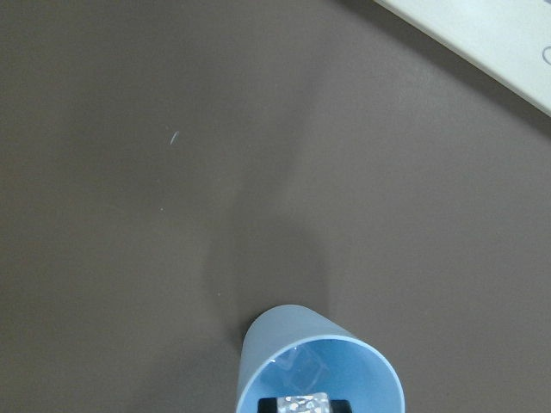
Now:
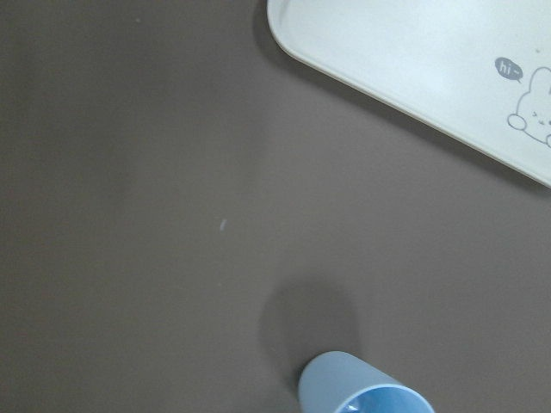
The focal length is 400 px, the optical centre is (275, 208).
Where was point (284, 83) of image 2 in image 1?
out of view
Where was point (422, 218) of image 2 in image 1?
[420, 160]
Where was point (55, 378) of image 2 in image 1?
out of view
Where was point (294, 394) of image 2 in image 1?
[238, 349]
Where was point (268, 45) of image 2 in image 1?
out of view
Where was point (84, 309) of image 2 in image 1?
out of view
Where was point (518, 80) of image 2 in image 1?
out of view
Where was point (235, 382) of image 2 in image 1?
[168, 326]
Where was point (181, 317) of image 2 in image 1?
[110, 239]
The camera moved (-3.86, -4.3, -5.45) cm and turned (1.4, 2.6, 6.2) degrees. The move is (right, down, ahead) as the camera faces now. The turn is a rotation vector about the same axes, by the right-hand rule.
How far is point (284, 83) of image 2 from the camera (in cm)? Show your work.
Same point in image 1: out of view, so can't triangulate
Depth by eye ≈ 30.0 cm
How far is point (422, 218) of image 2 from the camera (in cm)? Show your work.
Same point in image 1: (420, 160)
Lens distortion: small
With the camera's turn undone = (420, 160) rotated by (-1.4, -2.6, -6.2) degrees = (394, 156)
Disparity in y = 156 - 218 = -62 px
Pixels from centre = 156 - 208 = -52 px
Depth = (focal length * move down - pixels from centre * move ahead) / disparity = (400 * (-4.3) - (-52) * (-5.45)) / (-62) = (-1720 - 283.4) / (-62) = -2003.4 / (-62) = 32.3 cm
